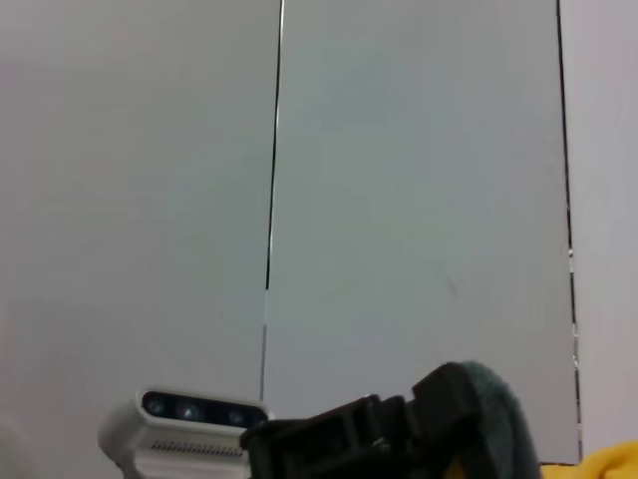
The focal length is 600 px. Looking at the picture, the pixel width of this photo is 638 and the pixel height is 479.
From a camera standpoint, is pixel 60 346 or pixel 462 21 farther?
pixel 462 21

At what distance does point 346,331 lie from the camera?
0.696 m

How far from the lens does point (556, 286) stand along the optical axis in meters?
0.759

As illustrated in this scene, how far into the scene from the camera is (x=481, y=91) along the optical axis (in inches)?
29.97

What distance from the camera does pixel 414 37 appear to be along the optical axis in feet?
2.458

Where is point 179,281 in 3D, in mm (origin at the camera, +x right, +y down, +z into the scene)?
(-159, 45, 660)

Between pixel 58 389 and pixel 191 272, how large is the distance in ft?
0.580

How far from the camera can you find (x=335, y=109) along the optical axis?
71.2 cm

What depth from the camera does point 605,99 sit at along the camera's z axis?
70.7 cm

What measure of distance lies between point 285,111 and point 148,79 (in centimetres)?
15.3

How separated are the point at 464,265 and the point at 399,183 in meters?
0.128

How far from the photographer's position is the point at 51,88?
24.93 inches

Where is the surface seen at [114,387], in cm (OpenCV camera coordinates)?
(-22.2, 15.4, 63.7)

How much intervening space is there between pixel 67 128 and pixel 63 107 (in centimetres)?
2.2

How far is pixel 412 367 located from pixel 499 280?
0.506ft

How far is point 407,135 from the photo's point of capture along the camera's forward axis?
0.731 m

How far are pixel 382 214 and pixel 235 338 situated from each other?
0.224m

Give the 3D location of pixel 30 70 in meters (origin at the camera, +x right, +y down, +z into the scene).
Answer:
(-0.305, -0.176, 0.629)

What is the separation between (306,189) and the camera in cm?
69.8
